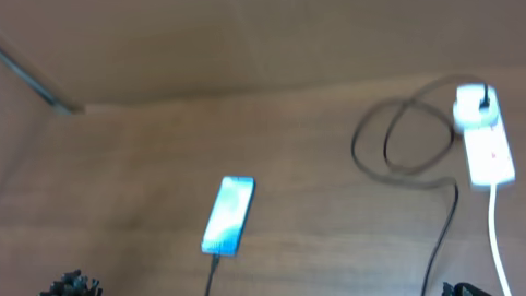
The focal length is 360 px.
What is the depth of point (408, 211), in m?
0.596
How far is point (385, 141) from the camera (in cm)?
68.4
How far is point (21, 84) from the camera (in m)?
1.063
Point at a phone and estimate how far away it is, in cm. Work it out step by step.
Pixel: (226, 222)
Opposite edges: (217, 253), (240, 177)
Span in pixels = sqrt((240 - 217)**2 + (253 - 177)**2) = 79 px
Physical span ~ 16.0 cm
Distance from the camera = focal length * physical span / span in pixels = 360 * 16.0 / 79 = 72.9 cm
